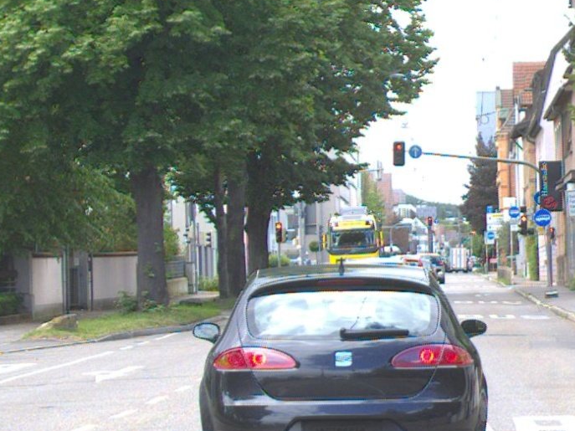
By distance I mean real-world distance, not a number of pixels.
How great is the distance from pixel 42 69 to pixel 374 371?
53312 millimetres

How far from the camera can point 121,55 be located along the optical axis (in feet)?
223

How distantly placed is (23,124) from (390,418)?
5306 cm

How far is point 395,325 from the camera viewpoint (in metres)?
16.3

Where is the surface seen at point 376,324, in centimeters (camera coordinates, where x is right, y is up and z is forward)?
(50, -62, 1626)

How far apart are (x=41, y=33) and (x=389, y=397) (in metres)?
51.3

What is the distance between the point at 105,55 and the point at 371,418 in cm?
5484

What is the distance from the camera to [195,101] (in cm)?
6867

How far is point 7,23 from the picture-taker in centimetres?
6825

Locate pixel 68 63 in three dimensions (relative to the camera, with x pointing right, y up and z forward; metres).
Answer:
(-5.25, 3.62, 69.30)

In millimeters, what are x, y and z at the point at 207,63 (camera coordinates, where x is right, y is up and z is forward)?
(-1923, 3623, 68833)

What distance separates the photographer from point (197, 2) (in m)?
67.5

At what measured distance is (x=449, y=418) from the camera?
1624 centimetres

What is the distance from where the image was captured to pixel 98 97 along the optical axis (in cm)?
7042

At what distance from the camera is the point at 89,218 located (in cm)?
7540

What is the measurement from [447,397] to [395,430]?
36 centimetres

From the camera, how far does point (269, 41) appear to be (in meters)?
70.7
